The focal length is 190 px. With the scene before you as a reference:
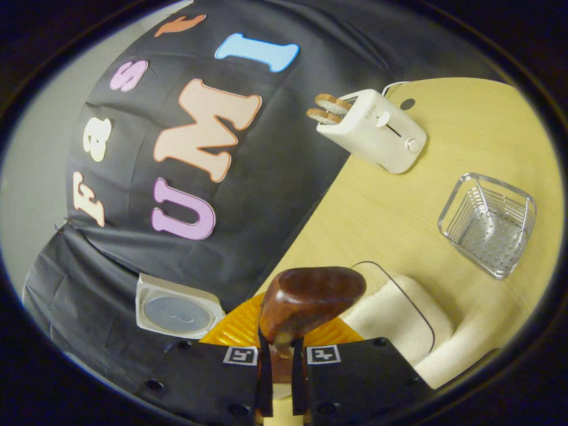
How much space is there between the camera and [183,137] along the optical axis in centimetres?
53.9

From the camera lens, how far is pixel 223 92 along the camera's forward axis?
0.49 m

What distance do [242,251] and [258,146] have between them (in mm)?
460

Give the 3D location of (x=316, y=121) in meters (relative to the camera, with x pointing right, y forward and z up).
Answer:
(0.107, 0.546, 0.340)

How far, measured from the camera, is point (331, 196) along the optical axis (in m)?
0.57

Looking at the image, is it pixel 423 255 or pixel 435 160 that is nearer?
pixel 423 255

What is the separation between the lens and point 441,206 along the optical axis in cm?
22.4

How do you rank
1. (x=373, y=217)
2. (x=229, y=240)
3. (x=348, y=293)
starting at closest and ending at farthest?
1. (x=348, y=293)
2. (x=373, y=217)
3. (x=229, y=240)

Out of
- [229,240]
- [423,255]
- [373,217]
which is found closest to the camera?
[423,255]

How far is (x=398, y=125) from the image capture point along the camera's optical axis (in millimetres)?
248

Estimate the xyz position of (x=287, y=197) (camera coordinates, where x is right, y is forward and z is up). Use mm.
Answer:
(12, 662, 63)

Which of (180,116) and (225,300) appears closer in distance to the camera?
(180,116)

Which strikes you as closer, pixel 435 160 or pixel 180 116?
pixel 435 160

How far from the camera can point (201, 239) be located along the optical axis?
26.57 inches

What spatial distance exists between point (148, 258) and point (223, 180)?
493 millimetres

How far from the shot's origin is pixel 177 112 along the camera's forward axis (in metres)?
0.50

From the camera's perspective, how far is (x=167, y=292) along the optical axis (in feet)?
1.04

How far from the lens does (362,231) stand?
380mm

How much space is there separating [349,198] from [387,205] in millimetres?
136

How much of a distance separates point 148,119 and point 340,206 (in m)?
0.76

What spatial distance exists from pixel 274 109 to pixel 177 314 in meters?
0.72

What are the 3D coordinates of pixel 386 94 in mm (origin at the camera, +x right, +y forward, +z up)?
(353, 454, 463)

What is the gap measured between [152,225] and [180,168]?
0.28 meters
